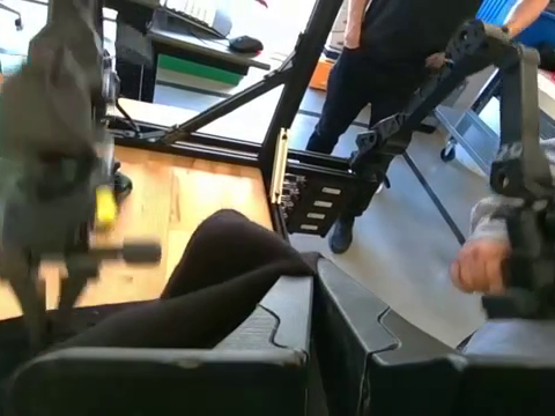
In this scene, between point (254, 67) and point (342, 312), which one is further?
point (254, 67)

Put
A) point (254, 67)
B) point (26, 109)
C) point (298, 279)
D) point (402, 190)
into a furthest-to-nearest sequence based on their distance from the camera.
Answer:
point (402, 190), point (254, 67), point (26, 109), point (298, 279)

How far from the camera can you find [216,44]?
1.070 m

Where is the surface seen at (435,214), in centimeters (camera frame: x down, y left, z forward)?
(4.4, -108.1, 259.8)

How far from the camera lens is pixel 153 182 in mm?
692

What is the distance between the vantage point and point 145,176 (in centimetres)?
69.5

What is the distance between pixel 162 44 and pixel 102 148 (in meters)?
0.837

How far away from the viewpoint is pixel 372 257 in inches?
81.43

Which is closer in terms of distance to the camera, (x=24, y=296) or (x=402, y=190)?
(x=24, y=296)

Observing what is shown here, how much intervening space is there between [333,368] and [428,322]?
1993 mm

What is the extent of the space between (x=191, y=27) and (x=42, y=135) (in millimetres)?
940

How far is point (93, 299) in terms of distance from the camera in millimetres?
492

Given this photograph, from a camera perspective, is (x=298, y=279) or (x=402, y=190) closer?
(x=298, y=279)

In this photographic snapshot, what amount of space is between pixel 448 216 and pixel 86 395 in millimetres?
2847

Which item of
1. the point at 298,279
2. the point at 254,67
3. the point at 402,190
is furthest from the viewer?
the point at 402,190

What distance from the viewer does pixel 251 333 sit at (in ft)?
0.207

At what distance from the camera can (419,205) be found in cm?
261.7

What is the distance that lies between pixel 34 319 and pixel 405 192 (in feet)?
8.626

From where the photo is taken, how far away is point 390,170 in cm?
284.3

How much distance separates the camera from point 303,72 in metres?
0.664

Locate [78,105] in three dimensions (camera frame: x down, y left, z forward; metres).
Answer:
(-0.076, 0.149, 0.273)

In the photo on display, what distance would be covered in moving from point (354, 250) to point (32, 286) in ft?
6.163

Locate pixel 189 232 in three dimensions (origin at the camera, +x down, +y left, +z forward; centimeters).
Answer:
(4.3, 15.2, 63.6)
